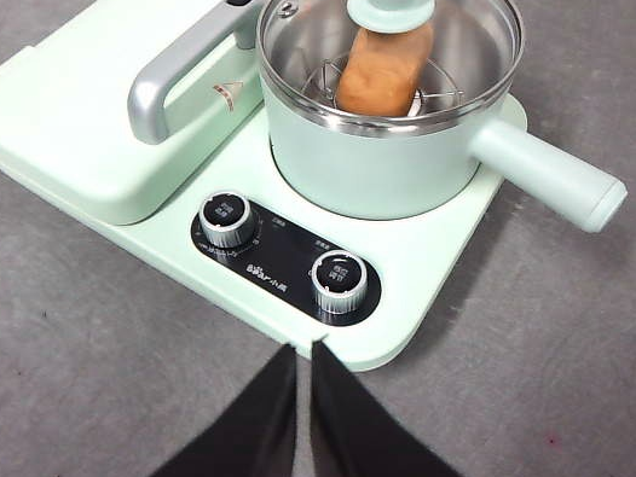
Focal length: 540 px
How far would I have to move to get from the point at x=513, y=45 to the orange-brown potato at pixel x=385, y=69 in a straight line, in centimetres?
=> 7.3 centimetres
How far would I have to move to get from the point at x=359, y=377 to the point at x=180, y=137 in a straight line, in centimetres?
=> 19.8 centimetres
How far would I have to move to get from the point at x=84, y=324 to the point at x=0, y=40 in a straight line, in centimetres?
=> 36.1 centimetres
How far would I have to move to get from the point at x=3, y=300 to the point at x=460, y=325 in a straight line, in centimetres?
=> 32.7 centimetres
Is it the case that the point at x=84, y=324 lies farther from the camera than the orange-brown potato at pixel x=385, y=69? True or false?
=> True
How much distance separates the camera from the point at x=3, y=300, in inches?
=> 15.5 inches
